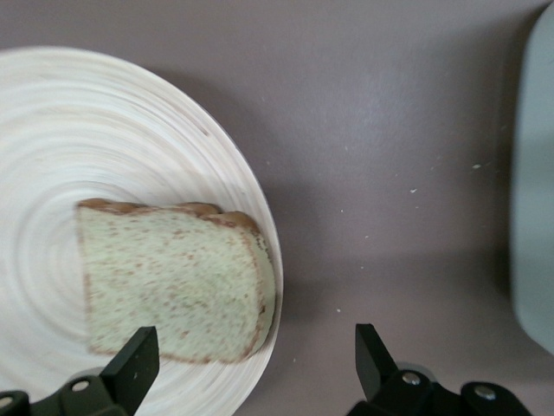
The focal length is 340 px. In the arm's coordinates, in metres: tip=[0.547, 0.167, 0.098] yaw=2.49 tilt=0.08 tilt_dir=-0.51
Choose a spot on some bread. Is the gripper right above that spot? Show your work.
Bread: pixel (185, 269)
Spot straight below the gripper: (268, 291)
Error right in the picture: about -0.056 m
Error up in the picture: about 0.011 m
Picture right, in the arm's axes = (cos(yaw), sin(yaw)) = (cos(2.49), sin(2.49)) = (-0.795, 0.606)
Picture up, in the arm's axes = (-sin(yaw), cos(yaw)) = (-0.606, -0.795)
Move = error right * picture right + error up * picture up = -0.056 * (-0.795, 0.606) + 0.011 * (-0.606, -0.795) = (0.038, -0.043) m
Target = tip + move = (0.547, 0.167) + (0.038, -0.043) = (0.585, 0.124) m
Distance to move = sqrt(0.038^2 + (-0.043)^2) = 0.057 m
Lined up (within 0.02 m)? 0.057 >= 0.02, so no
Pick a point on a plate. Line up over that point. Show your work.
Plate: pixel (95, 127)
Spot straight below the gripper: (268, 291)
Error right in the picture: about -0.121 m
Error up in the picture: about 0.108 m
Picture right, in the arm's axes = (cos(yaw), sin(yaw)) = (cos(2.49), sin(2.49)) = (-0.795, 0.606)
Picture up, in the arm's axes = (-sin(yaw), cos(yaw)) = (-0.606, -0.795)
Move = error right * picture right + error up * picture up = -0.121 * (-0.795, 0.606) + 0.108 * (-0.606, -0.795) = (0.031, -0.159) m
Target = tip + move = (0.547, 0.167) + (0.031, -0.159) = (0.578, 0.008) m
Distance to move = sqrt(0.031^2 + (-0.159)^2) = 0.162 m
Lined up before moving (within 0.02 m)? 0.162 >= 0.02, so no
